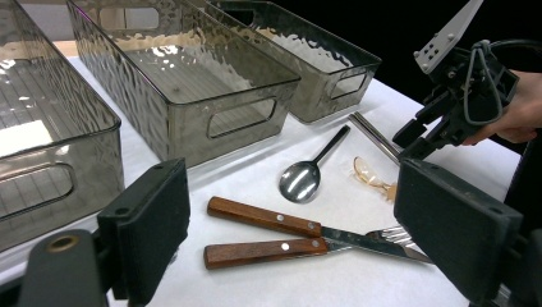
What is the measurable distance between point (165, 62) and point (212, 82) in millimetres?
81

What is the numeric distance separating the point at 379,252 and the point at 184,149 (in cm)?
19.1

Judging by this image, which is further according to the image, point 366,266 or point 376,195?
point 376,195

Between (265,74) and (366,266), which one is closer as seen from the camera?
(366,266)

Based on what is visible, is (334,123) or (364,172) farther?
(334,123)

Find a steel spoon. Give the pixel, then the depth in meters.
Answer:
(301, 178), 0.279 meters

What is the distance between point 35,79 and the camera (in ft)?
1.003

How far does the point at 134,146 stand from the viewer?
27.2 centimetres

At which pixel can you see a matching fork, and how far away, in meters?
(262,251), 0.210 meters

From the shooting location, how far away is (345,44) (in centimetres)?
45.1

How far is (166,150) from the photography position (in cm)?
24.3

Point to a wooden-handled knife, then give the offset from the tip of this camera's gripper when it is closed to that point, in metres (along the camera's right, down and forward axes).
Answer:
(269, 216), offset (-0.011, 0.046, 0.121)

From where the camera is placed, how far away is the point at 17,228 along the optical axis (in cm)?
16.9

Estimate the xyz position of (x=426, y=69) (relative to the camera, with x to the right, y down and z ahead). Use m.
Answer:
(0.164, -0.089, 0.291)

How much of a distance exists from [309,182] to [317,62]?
0.966 ft

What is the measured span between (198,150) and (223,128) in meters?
0.072

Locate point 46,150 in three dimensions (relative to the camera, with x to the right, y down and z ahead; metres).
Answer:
(-0.124, -0.002, 0.152)

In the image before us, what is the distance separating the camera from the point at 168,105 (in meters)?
0.211

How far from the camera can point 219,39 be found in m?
0.385

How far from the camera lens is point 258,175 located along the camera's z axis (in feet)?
0.928
